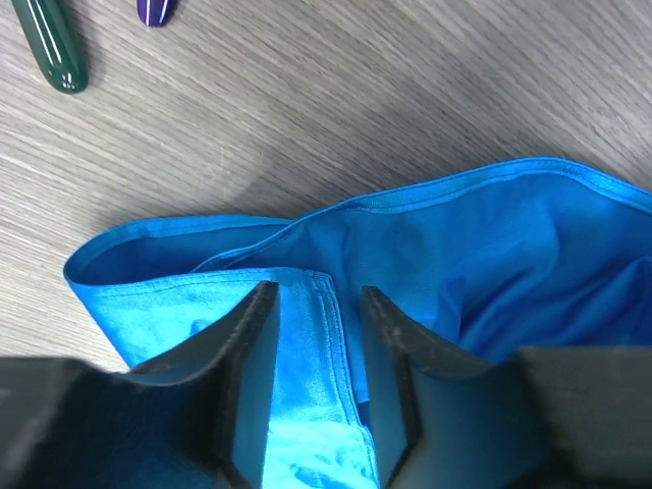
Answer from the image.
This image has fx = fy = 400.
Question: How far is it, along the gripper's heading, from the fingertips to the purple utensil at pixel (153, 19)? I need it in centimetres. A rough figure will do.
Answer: Roughly 6cm.

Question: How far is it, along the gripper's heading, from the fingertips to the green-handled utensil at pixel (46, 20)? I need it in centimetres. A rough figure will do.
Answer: Roughly 6cm.

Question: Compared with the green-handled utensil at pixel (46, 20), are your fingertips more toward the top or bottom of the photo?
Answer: The fingertips are closer to the bottom edge than the green-handled utensil at pixel (46, 20).

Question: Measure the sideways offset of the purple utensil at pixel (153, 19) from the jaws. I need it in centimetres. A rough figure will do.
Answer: Maybe 6cm to the left.

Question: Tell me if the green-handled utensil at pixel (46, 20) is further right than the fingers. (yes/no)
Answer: no

